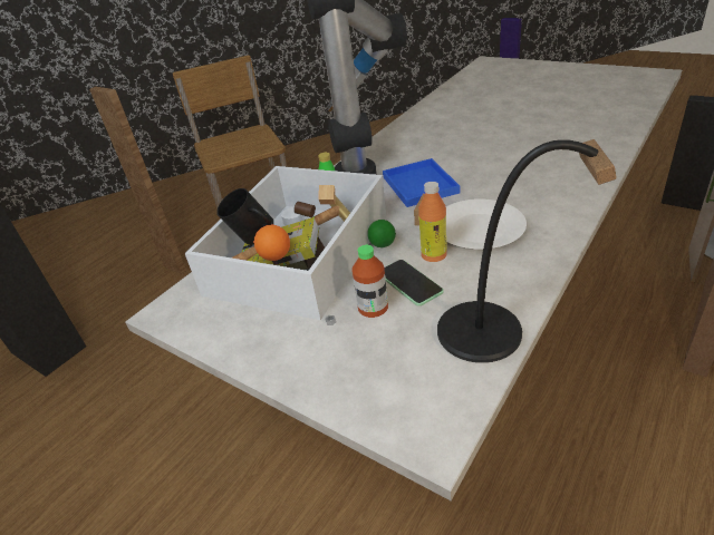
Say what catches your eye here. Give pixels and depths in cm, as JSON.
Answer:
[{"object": "bottle", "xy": [369, 283], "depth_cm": 102.7}, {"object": "tray", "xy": [415, 177], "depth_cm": 151.6}, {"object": "phone", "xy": [412, 282], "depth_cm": 114.1}]

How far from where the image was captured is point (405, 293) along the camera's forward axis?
1.115 metres

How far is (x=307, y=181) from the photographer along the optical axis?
1391mm

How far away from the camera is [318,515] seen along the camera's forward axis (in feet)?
5.528

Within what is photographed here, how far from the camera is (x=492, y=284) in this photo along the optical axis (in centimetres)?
111.8

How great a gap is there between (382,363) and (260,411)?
3.920ft

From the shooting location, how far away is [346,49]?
1.342 m

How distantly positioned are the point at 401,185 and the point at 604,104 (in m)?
0.813

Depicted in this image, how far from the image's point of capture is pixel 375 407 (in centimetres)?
90.4

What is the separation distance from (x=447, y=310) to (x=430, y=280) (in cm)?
11.1

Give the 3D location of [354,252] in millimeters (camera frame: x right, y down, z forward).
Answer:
(-6, -34, 1208)

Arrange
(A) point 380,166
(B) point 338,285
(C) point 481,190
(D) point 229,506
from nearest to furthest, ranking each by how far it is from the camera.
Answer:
(B) point 338,285
(C) point 481,190
(A) point 380,166
(D) point 229,506

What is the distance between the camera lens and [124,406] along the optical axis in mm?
2138

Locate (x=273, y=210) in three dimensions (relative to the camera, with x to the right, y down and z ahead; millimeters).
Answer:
(-220, -152, 1417)

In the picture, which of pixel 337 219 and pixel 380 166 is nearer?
pixel 337 219

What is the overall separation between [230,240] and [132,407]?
1.227 meters

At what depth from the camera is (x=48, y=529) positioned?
175.3 cm

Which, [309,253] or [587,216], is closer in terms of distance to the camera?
[309,253]
